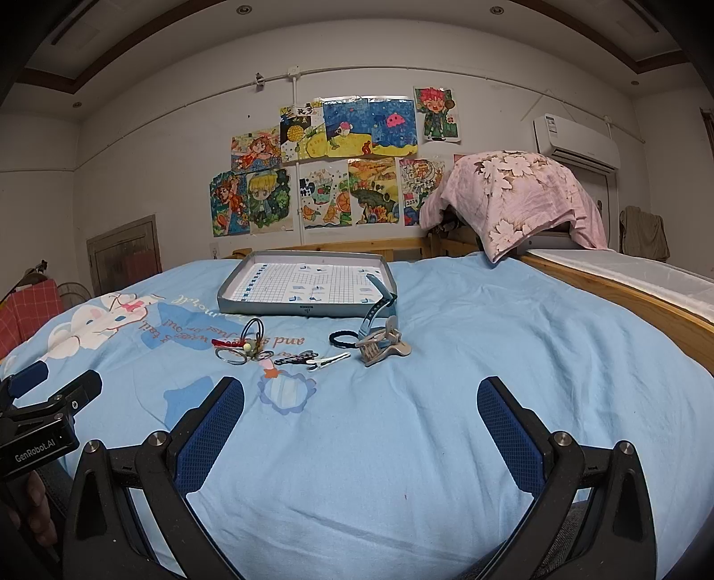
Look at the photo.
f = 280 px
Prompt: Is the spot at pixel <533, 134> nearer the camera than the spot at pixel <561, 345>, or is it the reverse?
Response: The spot at pixel <561, 345>.

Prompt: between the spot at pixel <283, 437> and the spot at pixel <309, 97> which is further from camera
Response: The spot at pixel <309, 97>.

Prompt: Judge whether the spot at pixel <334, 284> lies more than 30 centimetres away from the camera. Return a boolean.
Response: True

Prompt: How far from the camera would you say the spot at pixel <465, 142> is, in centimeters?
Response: 131.0 centimetres.

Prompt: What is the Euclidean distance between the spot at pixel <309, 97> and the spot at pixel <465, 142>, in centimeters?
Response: 93.3 centimetres.

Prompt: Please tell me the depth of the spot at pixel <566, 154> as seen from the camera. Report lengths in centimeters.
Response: 114.4 centimetres.

